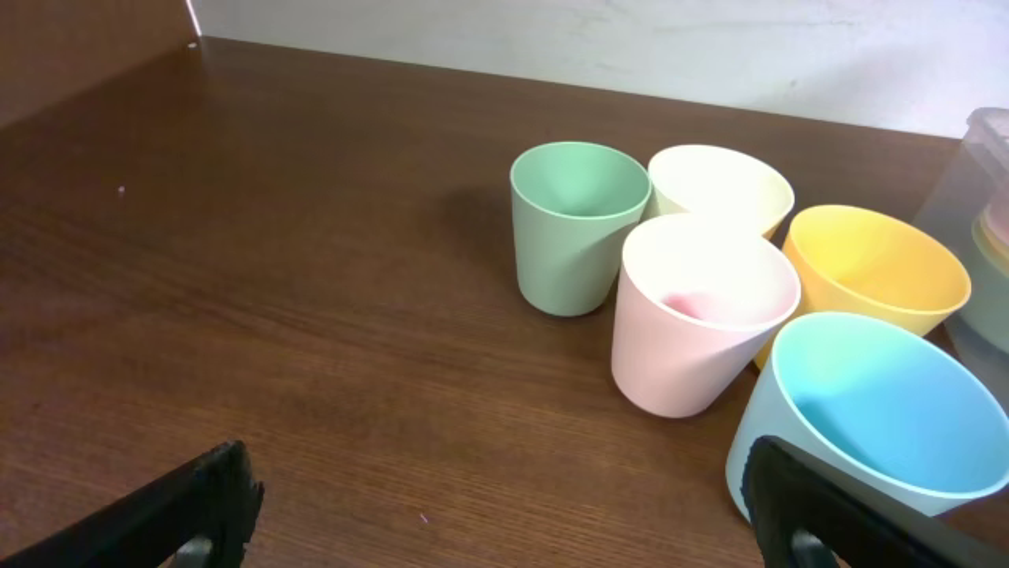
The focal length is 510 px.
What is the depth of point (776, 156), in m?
0.476
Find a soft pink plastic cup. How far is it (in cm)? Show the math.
Pixel: (710, 291)
Edge pixels: (615, 380), (746, 233)
Size in the image = √((746 - 615)² + (380 - 233)²) = 197 px
True size ≈ 9.8 cm
Depth = focal length × true size / size in the image = 510 × 9.8 / 197 = 25.4 cm
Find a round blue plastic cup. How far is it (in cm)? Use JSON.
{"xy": [867, 396], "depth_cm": 22.0}
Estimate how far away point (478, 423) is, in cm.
26.1
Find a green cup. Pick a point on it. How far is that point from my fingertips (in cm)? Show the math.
Where the fingertips would meet: pixel (501, 467), depth ≈ 9.5 cm
Green cup: pixel (579, 182), depth ≈ 31.1 cm
Ahead = object depth - fingertip depth = 31.1 - 9.5 = 21.6 cm
Right of the fingertips ≈ 4.5 cm
Down from the fingertips ≈ -9.7 cm
Distance = √(ahead² + right² + down²) = √(21.6² + 4.5² + (-9.7)²) = 24.1 cm
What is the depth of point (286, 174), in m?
0.420
